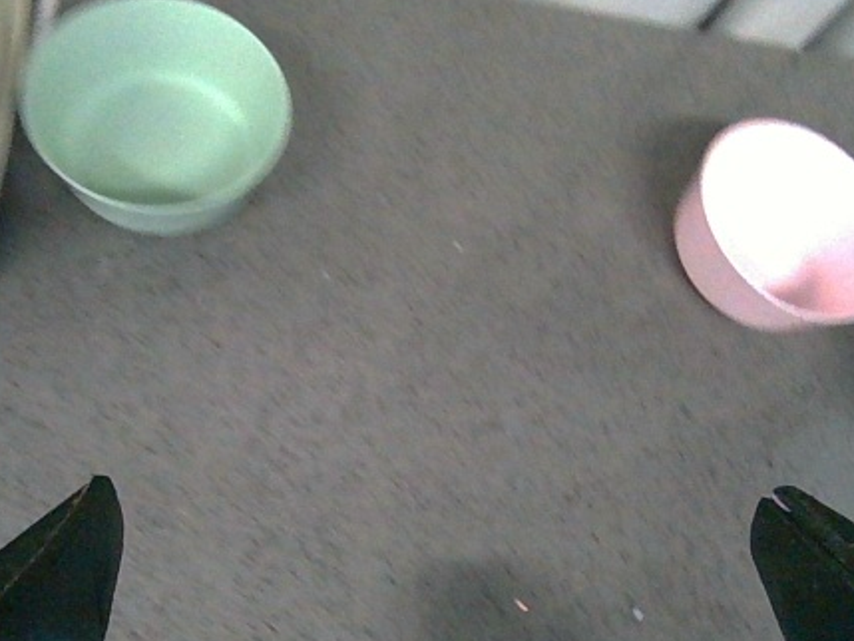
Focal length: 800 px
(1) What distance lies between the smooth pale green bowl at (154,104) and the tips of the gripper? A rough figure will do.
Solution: 14 in
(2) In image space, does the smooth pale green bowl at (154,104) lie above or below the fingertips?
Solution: above
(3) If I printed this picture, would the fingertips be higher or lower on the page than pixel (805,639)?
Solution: higher
